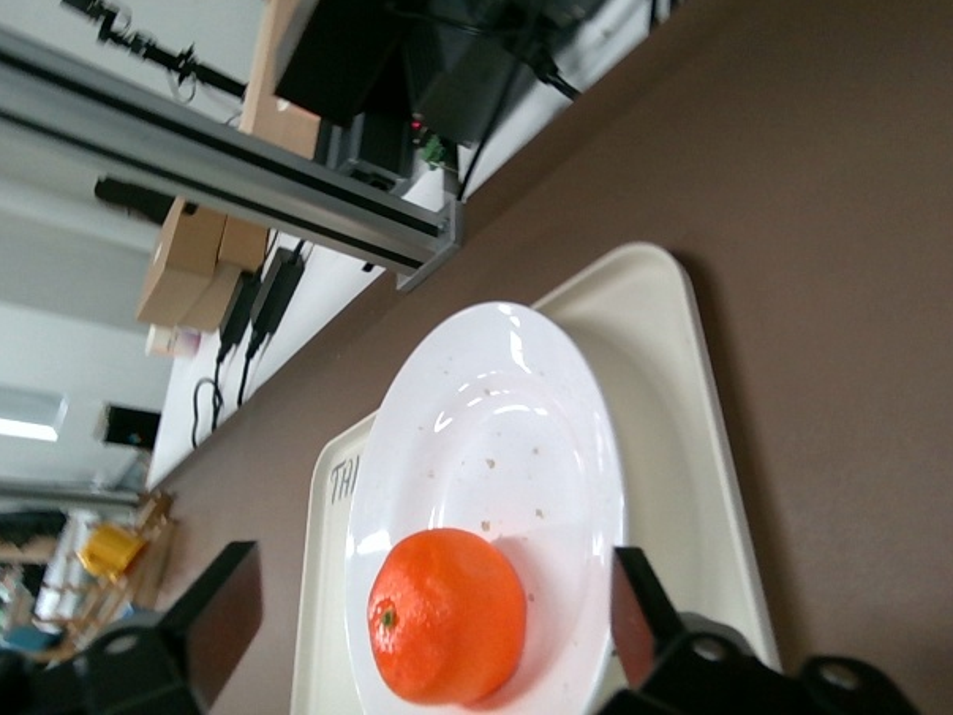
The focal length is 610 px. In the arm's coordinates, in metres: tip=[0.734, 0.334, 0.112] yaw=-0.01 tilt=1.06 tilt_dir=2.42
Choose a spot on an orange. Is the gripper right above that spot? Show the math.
Orange: pixel (446, 616)
Where the gripper would land: (691, 582)
Error right in the image: about -0.088 m
Error up in the image: about -0.007 m
Image right, in the arm's axes = (cos(yaw), sin(yaw)) = (cos(-0.01), sin(-0.01)) = (1.000, -0.010)
Image up, in the arm's axes = (-sin(yaw), cos(yaw)) = (0.010, 1.000)
Move = error right * image right + error up * image up = -0.088 * (1.000, -0.010) + (-0.007) * (0.010, 1.000) = (-0.088, -0.006) m
New position = tip + move = (0.734, 0.334) + (-0.088, -0.006) = (0.646, 0.328) m
Length of the move = sqrt((-0.088)^2 + (-0.006)^2) = 0.088 m
Lined up (within 0.02 m)? 0.088 >= 0.02, so no
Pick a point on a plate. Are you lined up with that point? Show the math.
Plate: pixel (500, 431)
Where the gripper would land: (691, 582)
Error right in the image: about -0.102 m
Error up in the image: about 0.087 m
Image right, in the arm's axes = (cos(yaw), sin(yaw)) = (cos(-0.01), sin(-0.01)) = (1.000, -0.010)
Image up, in the arm's axes = (-sin(yaw), cos(yaw)) = (0.010, 1.000)
Move = error right * image right + error up * image up = -0.102 * (1.000, -0.010) + 0.087 * (0.010, 1.000) = (-0.101, 0.088) m
New position = tip + move = (0.734, 0.334) + (-0.101, 0.088) = (0.633, 0.422) m
Length of the move = sqrt((-0.101)^2 + 0.088^2) = 0.134 m
Lined up (within 0.02 m)? 0.134 >= 0.02, so no
